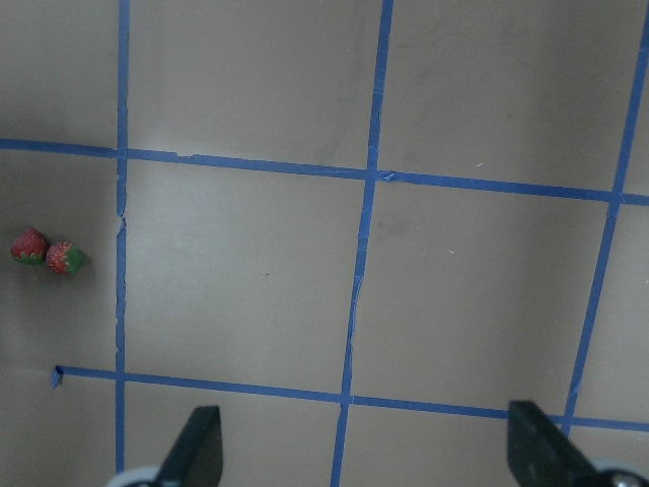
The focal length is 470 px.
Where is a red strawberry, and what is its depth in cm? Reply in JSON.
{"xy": [30, 246], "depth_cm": 45.8}
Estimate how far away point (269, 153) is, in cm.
45.8
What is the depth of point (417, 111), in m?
0.45
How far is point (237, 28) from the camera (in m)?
0.44
